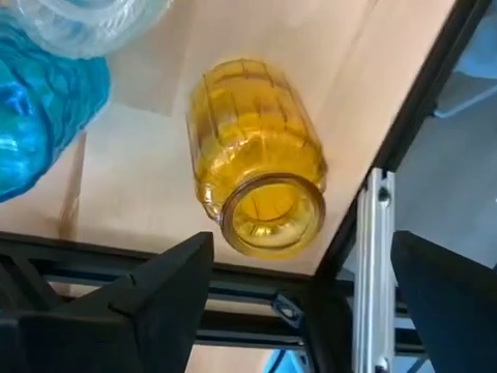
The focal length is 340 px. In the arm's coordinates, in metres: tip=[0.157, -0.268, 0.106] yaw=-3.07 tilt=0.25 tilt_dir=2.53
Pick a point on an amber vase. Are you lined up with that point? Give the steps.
Amber vase: at (255, 155)
Going straight down, the gripper lands at: (298, 226)
Offset right in the image ≈ -0.012 m
Offset up in the image ≈ 0.023 m
Image right, in the arm's axes = (cos(yaw), sin(yaw)) = (cos(-3.07), sin(-3.07)) = (-0.997, -0.072)
Image up, in the arm's axes = (-sin(yaw), cos(yaw)) = (0.072, -0.997)
Move = offset right × image right + offset up × image up = -0.012 × (-0.997, -0.072) + 0.023 × (0.072, -0.997) = (0.014, -0.022) m
New position = tip + move = (0.157, -0.268) + (0.014, -0.022) = (0.171, -0.290) m
Length of the move = √(0.014² + (-0.022)²) = 0.026 m
Lined up (within 0.02 m)? 0.026 ≥ 0.02, so no
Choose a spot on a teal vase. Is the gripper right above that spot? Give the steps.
Teal vase: at (0, 115)
Going straight down, the gripper lands at: (298, 226)
Offset right in the image ≈ -0.092 m
Offset up in the image ≈ 0.040 m
Image right, in the arm's axes = (cos(yaw), sin(yaw)) = (cos(-3.07), sin(-3.07)) = (-0.997, -0.072)
Image up, in the arm's axes = (-sin(yaw), cos(yaw)) = (0.072, -0.997)
Move = offset right × image right + offset up × image up = -0.092 × (-0.997, -0.072) + 0.040 × (0.072, -0.997) = (0.095, -0.033) m
New position = tip + move = (0.157, -0.268) + (0.095, -0.033) = (0.252, -0.301) m
Length of the move = √(0.095² + (-0.033)²) = 0.101 m
Lined up (within 0.02 m)? 0.101 ≥ 0.02, so no
